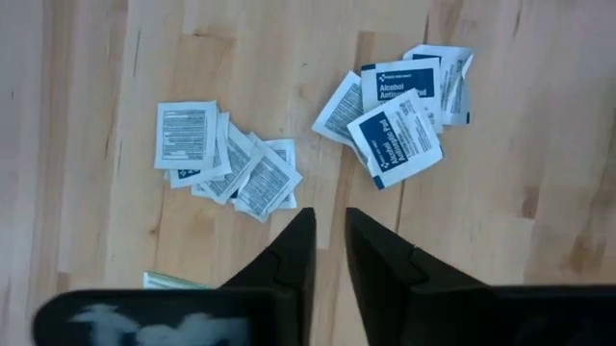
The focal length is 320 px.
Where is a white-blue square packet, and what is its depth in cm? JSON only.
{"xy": [454, 57], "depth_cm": 20.4}
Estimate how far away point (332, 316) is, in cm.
22.7
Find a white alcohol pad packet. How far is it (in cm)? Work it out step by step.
Location: (392, 131)
Endpoints: (380, 105), (413, 174)
Size in pixels = sqrt((413 - 380)^2 + (174 - 105)^2) = 76 px
True size ≈ 5.0 cm
Depth = focal length * true size / size in pixels = 320 * 5.0 / 76 = 21.1 cm
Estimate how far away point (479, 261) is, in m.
0.210
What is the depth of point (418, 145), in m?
0.206
